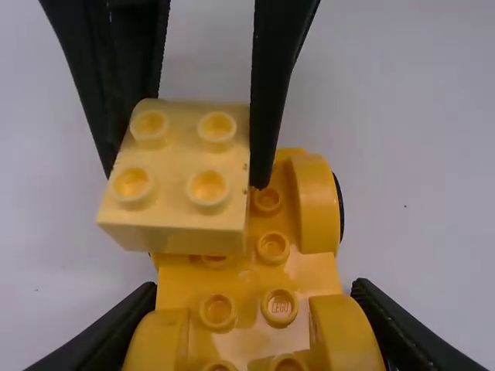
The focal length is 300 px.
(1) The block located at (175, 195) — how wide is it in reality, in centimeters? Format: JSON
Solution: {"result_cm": 3.1}
